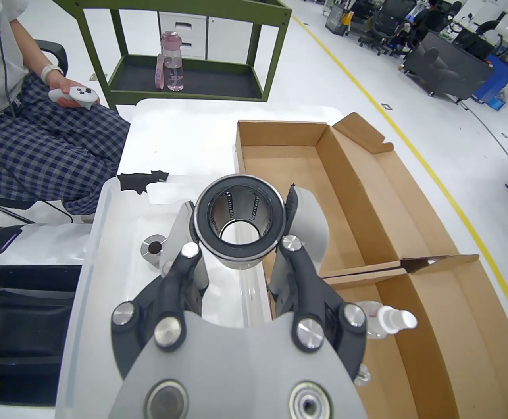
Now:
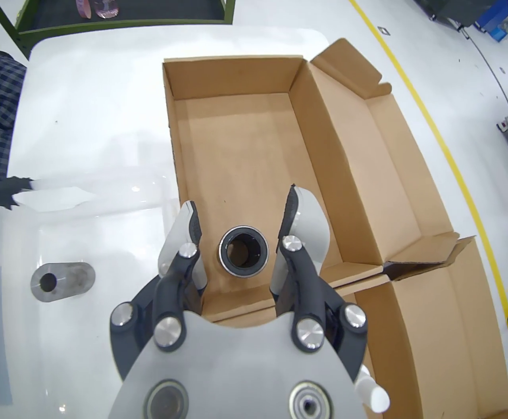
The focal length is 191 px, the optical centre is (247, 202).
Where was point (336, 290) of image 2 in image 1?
[364, 274]
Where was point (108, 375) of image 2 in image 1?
hidden
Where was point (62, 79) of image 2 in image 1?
[160, 126]
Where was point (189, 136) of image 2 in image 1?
[247, 169]
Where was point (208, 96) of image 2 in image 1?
[260, 145]
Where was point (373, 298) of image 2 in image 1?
[395, 295]
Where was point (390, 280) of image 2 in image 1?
[407, 272]
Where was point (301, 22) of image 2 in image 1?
[316, 101]
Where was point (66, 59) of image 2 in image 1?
[163, 114]
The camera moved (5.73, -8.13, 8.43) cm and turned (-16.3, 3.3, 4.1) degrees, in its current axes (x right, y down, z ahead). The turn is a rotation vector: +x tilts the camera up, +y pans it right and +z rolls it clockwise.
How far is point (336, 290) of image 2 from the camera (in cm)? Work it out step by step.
Same point in image 1: (364, 274)
Lens distortion: too large to triangulate
Estimated depth ≈ 19.6 cm
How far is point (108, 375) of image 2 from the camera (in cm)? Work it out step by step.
Same point in image 1: hidden, so can't triangulate
Estimated depth ≈ 20.2 cm
